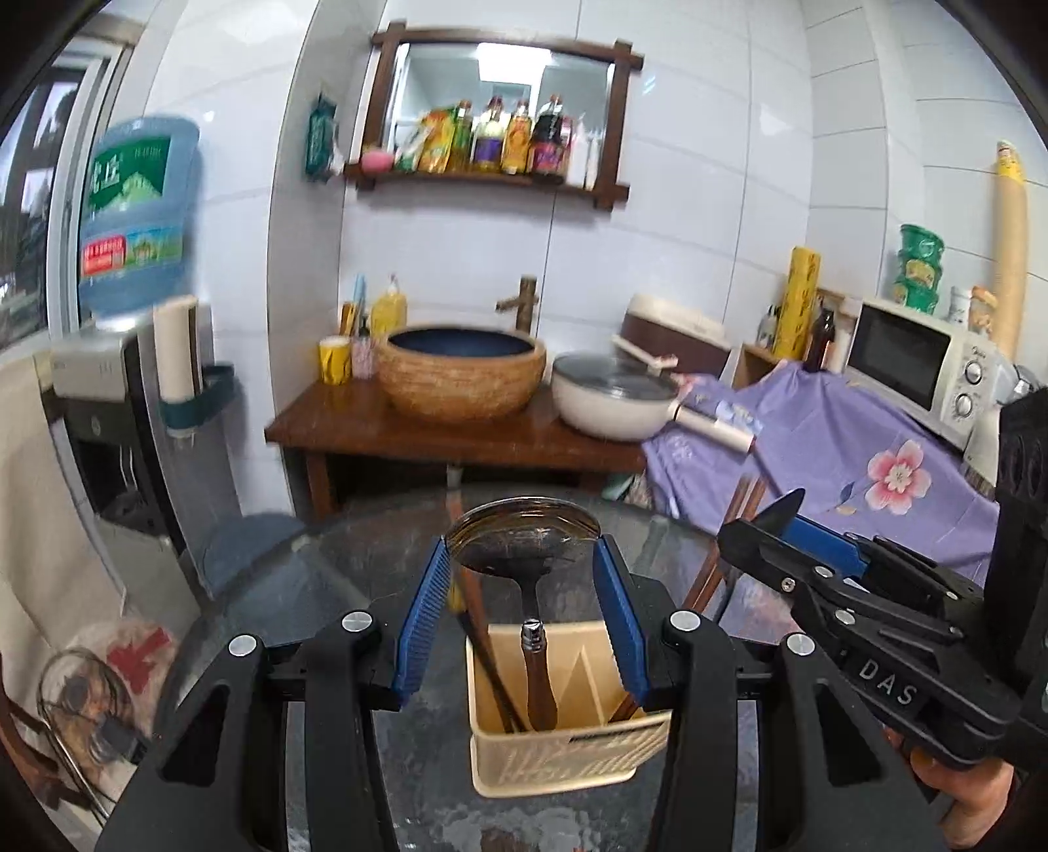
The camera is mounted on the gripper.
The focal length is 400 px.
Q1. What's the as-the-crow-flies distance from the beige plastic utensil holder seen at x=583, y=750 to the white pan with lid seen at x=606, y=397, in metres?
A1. 0.645 m

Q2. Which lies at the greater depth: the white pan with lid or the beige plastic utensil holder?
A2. the white pan with lid

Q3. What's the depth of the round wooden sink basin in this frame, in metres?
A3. 0.722 m

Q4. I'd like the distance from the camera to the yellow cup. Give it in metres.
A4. 0.928 m

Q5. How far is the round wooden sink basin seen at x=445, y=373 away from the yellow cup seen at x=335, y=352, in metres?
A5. 0.409 m

